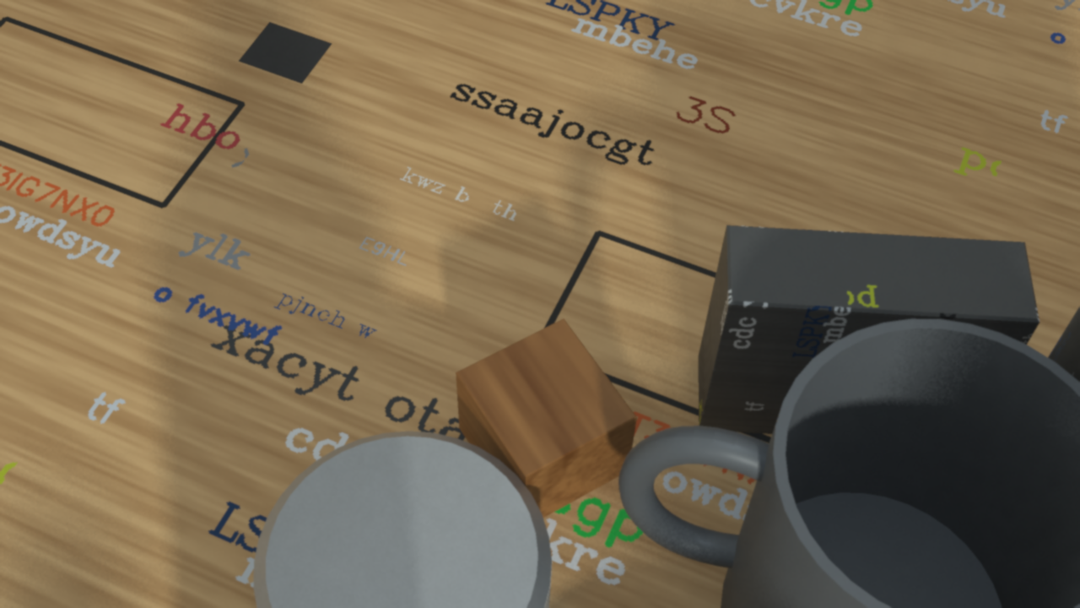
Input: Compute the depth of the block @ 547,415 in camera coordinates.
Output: It's 407 millimeters away.
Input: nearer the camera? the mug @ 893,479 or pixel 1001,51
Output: The mug @ 893,479 is closest.
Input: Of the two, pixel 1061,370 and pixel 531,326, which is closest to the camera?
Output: Pretty sure it's pixel 1061,370.
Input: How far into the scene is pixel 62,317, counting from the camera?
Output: 466 millimeters, roughly.
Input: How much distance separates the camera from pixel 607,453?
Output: I'd estimate 415 millimeters.
